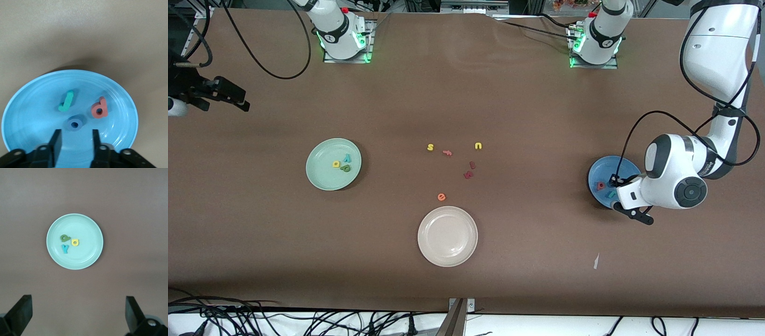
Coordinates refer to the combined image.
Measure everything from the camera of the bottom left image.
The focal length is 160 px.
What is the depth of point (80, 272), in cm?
60.3
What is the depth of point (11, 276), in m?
0.612
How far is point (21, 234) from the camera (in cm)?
58.5
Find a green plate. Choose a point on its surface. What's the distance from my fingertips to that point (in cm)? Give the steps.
Where the fingertips would meet: pixel (80, 299), depth ≈ 16.4 cm
Green plate: pixel (86, 258), depth ≈ 58.5 cm
Forward = object depth − fingertip depth = 58.5 − 16.4 = 42.1 cm
Right of the fingertips ≈ -0.6 cm
Down from the fingertips ≈ 0.0 cm
Total distance = √(forward² + right² + down²) = √(42.1² + (-0.6)² + 0.0²) = 42.1 cm
